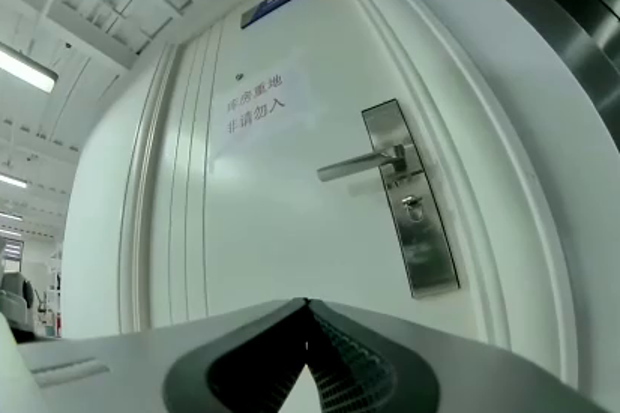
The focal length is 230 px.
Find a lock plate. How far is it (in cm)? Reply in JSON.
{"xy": [428, 259], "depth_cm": 30.6}
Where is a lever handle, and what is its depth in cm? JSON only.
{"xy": [395, 158], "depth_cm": 31.4}
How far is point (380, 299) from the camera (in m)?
0.324
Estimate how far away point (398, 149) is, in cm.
31.6
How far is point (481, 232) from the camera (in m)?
0.263
